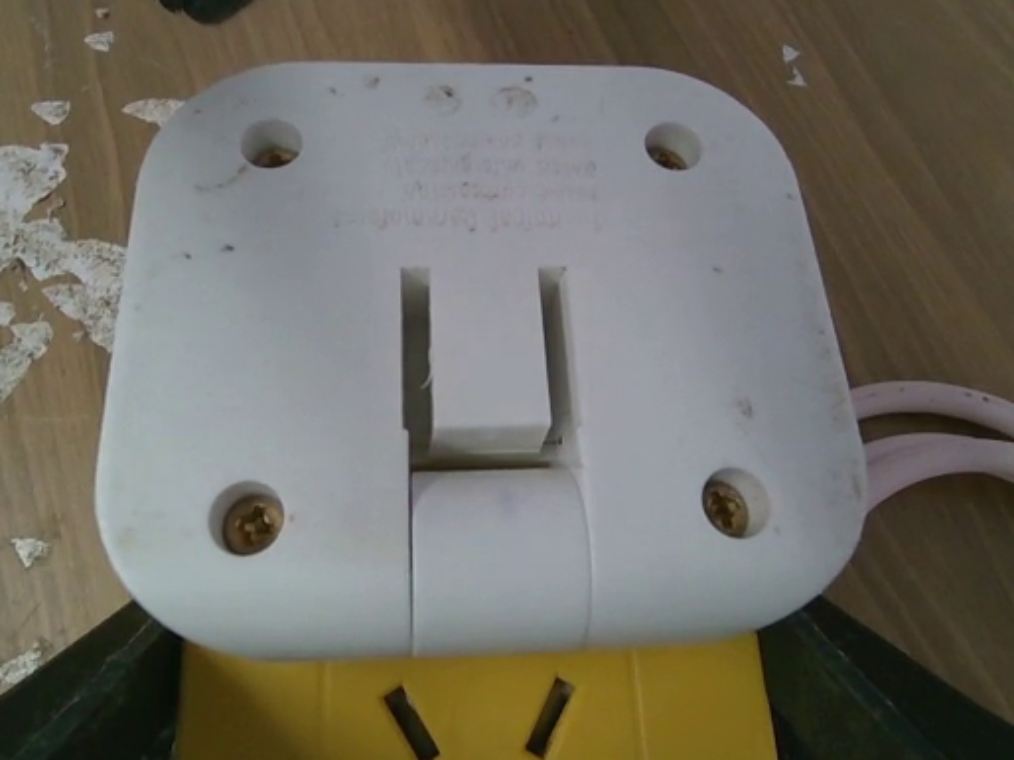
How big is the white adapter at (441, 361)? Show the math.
True span ≈ 6.5 cm
Edge pixels: (113, 361), (841, 361)
Span in pixels = 841 - 113 = 728 px
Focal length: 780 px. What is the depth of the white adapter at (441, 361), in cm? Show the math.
Depth = focal length · true span / span in pixels = 780 · 6.5 / 728 = 7.0 cm
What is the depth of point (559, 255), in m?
0.072
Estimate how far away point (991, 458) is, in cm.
16.1
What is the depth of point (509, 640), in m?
0.064
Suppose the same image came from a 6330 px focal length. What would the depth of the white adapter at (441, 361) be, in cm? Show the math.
Depth = focal length · true span / span in pixels = 6330 · 6.5 / 728 = 56.5 cm
